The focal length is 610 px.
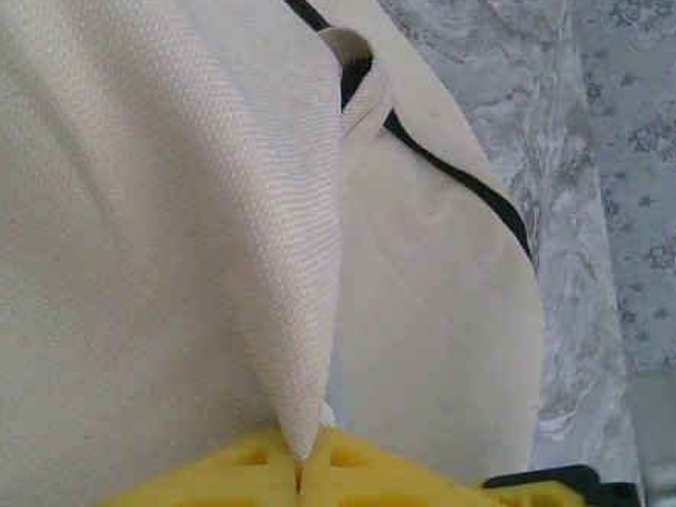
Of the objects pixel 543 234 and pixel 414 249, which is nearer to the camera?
pixel 414 249

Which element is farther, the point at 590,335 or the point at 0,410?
the point at 590,335

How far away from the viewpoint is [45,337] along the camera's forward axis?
117mm

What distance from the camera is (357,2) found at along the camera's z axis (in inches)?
10.82

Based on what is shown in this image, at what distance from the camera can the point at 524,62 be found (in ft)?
1.383

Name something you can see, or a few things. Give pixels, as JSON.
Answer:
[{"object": "student bag", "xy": [66, 206]}]

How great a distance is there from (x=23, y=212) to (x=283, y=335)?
6.1cm

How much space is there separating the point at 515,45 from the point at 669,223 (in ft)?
0.898

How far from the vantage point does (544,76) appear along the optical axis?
44.7cm

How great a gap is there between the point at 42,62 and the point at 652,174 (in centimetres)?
58.6

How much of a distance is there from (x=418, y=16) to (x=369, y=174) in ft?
0.352

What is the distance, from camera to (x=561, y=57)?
0.475 m

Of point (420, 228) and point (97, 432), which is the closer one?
point (97, 432)

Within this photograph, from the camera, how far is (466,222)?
310 millimetres

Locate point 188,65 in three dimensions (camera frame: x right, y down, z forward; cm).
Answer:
(-2.3, -2.9, 9.0)

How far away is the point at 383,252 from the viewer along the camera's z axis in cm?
27.1

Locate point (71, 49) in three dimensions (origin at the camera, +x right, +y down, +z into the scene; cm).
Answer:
(-4.4, -3.4, 9.5)

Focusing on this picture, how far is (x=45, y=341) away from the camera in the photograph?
4.60 inches
